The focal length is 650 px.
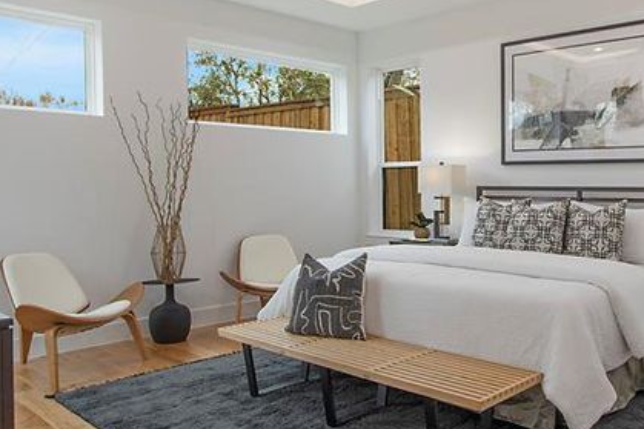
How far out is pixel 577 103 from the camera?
4879 mm

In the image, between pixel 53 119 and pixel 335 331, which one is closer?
pixel 335 331

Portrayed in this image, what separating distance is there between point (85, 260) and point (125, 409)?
1733 millimetres

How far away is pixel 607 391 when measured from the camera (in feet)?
9.00

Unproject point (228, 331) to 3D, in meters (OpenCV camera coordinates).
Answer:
(-0.47, 0.62, 3.64)

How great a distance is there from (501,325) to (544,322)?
0.69 ft

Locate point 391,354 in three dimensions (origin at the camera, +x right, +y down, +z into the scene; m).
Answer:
(0.34, 0.65, 3.08)

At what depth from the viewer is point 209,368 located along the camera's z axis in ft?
14.0

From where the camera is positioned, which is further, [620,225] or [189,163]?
[189,163]

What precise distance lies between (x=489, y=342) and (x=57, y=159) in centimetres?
337

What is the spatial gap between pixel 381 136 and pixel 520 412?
4166 millimetres

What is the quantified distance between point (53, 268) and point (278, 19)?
2.90 meters

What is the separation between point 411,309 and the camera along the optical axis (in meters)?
3.31

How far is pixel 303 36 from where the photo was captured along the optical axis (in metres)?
6.23

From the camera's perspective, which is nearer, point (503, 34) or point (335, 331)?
point (335, 331)

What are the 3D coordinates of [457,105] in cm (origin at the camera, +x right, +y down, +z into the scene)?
(125, -100, 579)

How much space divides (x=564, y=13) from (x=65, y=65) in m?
3.80

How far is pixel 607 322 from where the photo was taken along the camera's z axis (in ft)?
9.76

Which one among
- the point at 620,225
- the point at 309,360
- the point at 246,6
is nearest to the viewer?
the point at 309,360

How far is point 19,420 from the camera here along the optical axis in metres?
3.59

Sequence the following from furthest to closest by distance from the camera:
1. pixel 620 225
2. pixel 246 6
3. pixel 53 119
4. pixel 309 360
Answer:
pixel 246 6, pixel 53 119, pixel 620 225, pixel 309 360

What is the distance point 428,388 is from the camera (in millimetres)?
2583

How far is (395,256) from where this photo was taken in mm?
4103
